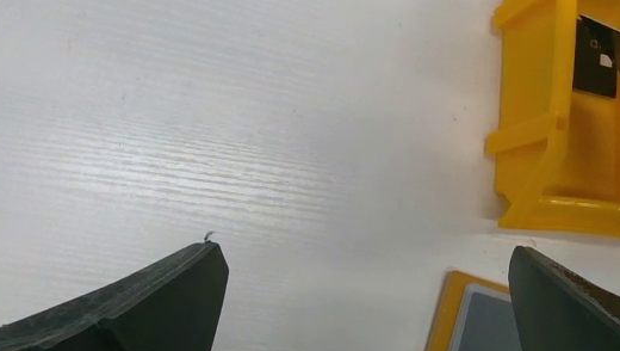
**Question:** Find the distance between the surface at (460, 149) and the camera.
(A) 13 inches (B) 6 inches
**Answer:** A

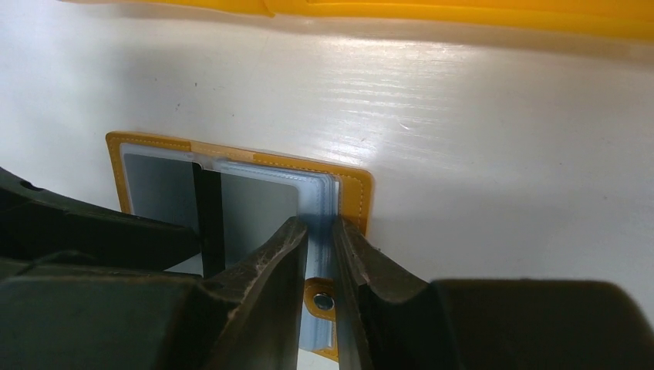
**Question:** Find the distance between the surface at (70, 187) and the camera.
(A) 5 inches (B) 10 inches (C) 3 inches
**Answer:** B

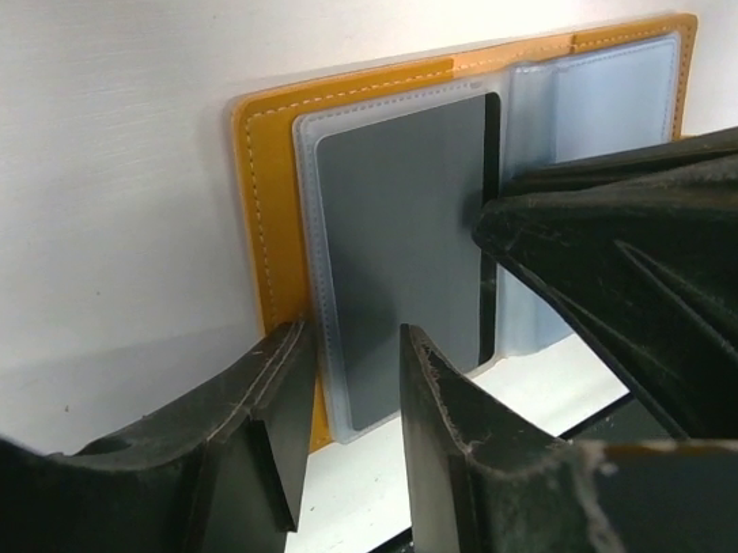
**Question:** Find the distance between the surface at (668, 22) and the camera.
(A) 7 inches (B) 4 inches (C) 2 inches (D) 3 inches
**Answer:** A

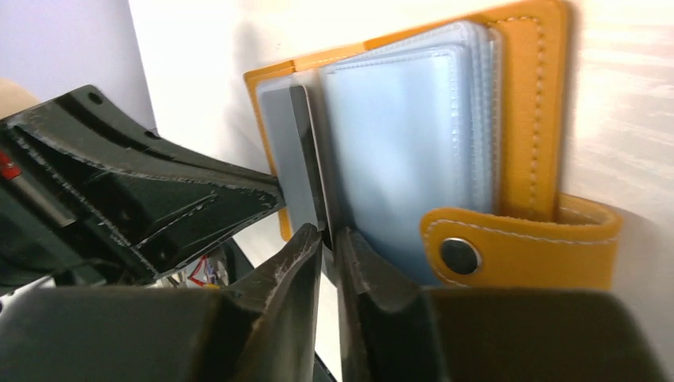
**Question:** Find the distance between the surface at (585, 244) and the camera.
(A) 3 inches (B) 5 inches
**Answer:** A

